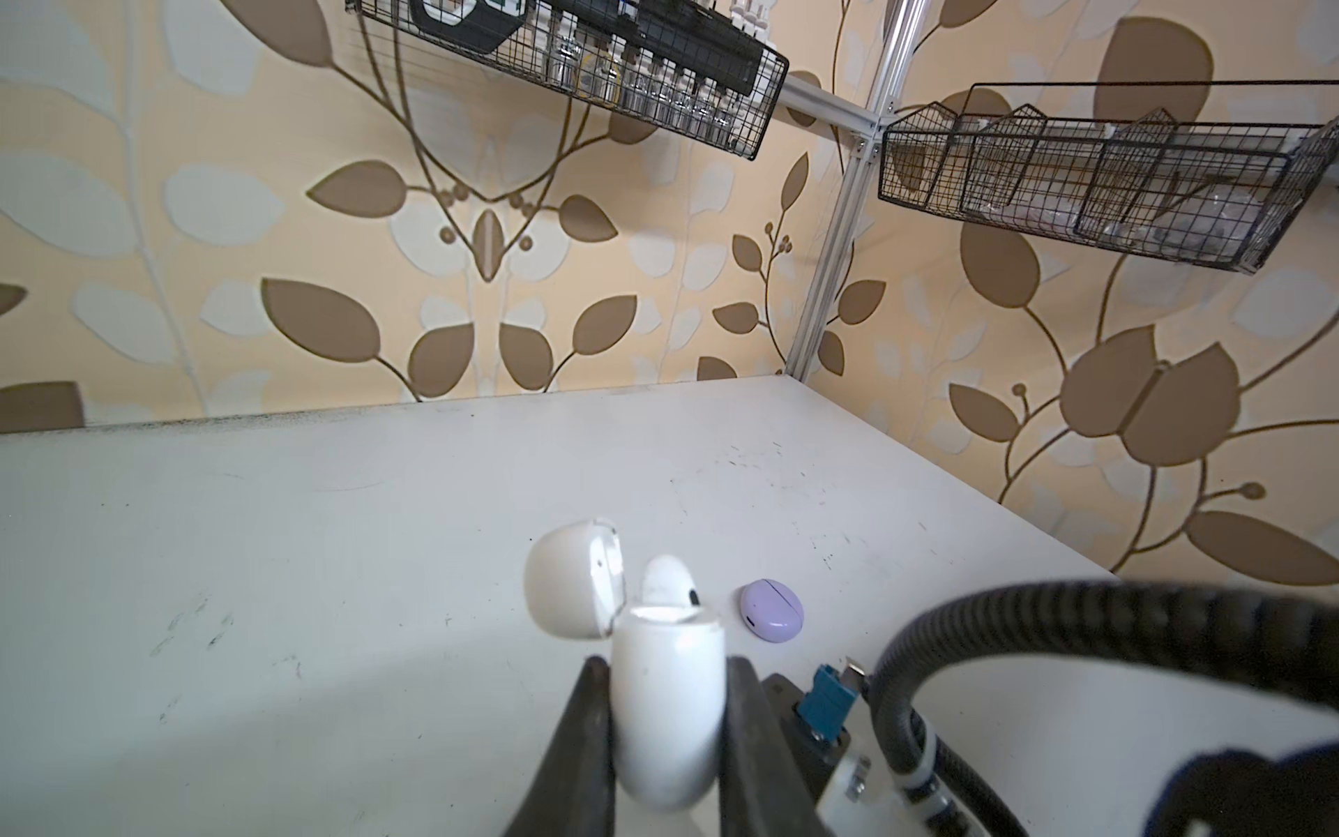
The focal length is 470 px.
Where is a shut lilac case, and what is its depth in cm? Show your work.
Location: (771, 609)
Edge pixels: (744, 624), (798, 597)
Apparent size = sqrt((798 - 744)**2 + (624 - 597)**2) = 60 px
Real size ~ 4.9 cm
Distance from the camera = focal length * real size / apparent size = 470 * 4.9 / 60 = 38.4 cm
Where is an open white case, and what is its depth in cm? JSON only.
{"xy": [667, 717], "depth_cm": 7.3}
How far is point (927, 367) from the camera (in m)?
0.76
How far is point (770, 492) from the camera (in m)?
0.54
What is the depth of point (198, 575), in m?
0.31
